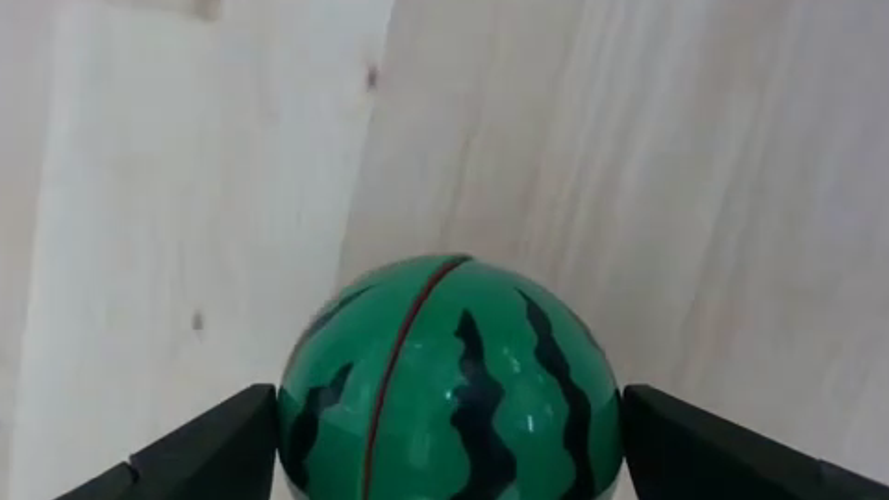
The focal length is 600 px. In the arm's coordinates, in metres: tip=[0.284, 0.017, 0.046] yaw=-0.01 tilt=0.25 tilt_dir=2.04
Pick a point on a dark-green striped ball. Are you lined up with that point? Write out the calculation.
Dark-green striped ball: pixel (450, 425)
Spot straight below the gripper: (458, 417)
Error right in the image: about 0.000 m
Error up in the image: about 0.005 m
Image right, in the arm's axes = (cos(yaw), sin(yaw)) = (cos(-0.01), sin(-0.01)) = (1.000, -0.010)
Image up, in the arm's axes = (-sin(yaw), cos(yaw)) = (0.010, 1.000)
Move = error right * image right + error up * image up = 0.000 * (1.000, -0.010) + 0.005 * (0.010, 1.000) = (0.000, 0.005) m
Target = tip + move = (0.284, 0.017) + (0.000, 0.005) = (0.284, 0.022) m
Distance to move = sqrt(0.000^2 + 0.005^2) = 0.005 m
Lined up (within 0.02 m)? 0.005 < 0.02, so yes
